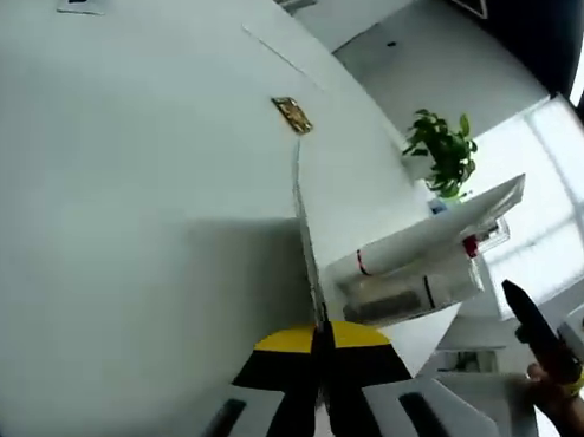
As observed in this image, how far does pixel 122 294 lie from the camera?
3.84 inches

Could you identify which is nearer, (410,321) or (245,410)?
(245,410)

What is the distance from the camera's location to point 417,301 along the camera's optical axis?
0.171 meters

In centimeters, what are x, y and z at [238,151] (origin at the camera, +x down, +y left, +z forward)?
(-5.7, 4.7, 20.9)

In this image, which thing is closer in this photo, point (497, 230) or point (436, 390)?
point (436, 390)

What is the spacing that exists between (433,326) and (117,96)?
56.9cm

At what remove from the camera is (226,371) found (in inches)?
4.63

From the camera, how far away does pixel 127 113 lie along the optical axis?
0.440 feet

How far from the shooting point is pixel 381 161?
623mm

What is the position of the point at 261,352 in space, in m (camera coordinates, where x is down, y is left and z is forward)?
(0.049, 0.012, 0.081)

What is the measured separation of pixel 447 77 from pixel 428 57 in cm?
41.5

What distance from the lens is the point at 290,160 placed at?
26.8 cm

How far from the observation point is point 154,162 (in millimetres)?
141

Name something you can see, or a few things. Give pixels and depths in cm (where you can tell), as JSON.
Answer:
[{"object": "potted plant", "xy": [441, 155], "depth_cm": 83.0}, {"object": "green sachet", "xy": [303, 220]}]

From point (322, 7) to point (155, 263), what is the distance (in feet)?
9.886

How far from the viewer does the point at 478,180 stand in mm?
1923

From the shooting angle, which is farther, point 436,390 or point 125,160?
point 125,160

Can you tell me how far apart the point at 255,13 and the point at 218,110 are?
463 millimetres
